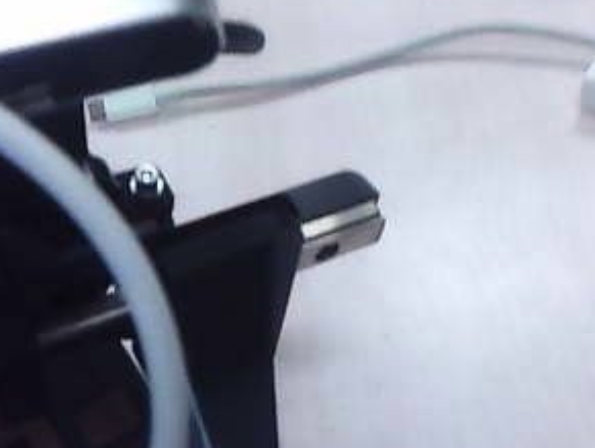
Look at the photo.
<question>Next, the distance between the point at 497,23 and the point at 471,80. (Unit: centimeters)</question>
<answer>Somewhere around 3.4cm.</answer>
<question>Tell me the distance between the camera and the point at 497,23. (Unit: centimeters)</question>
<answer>37.8cm from the camera.</answer>
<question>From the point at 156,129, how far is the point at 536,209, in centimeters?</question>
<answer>Looks like 15.1cm.</answer>
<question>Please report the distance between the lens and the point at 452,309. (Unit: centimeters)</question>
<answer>It's about 28.6cm away.</answer>
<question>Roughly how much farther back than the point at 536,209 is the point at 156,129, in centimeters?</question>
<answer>Depth difference is 5.8cm.</answer>
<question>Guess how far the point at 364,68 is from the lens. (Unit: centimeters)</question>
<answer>37.5cm, roughly.</answer>
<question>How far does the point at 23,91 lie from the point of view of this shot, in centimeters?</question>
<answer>That's 11.1cm.</answer>
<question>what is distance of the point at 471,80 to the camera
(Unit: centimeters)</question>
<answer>36.0cm, roughly.</answer>
